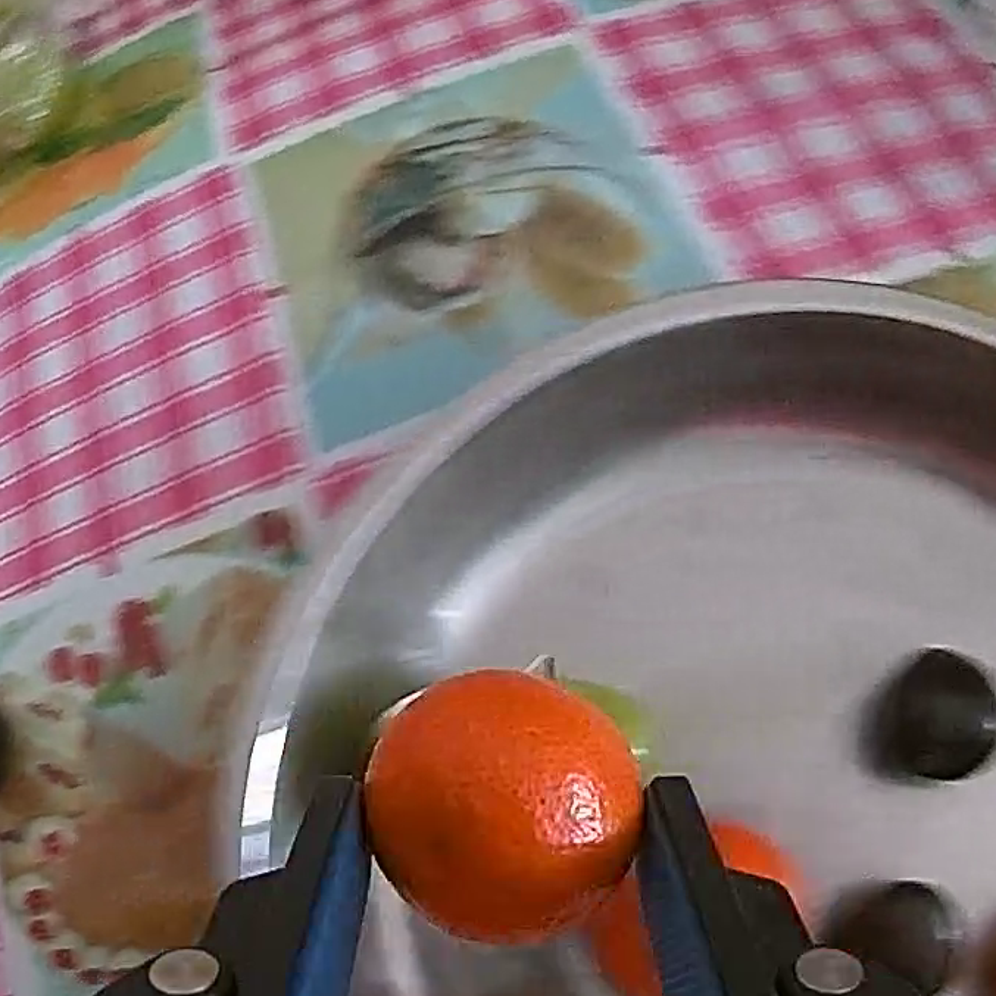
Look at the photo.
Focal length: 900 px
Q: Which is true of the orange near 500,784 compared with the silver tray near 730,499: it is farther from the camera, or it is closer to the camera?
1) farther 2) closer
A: 2
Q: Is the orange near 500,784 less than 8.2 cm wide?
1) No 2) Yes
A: 2
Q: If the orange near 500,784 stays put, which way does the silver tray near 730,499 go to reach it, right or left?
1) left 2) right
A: 1
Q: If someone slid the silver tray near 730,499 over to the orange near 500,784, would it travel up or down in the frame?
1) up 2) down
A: 2
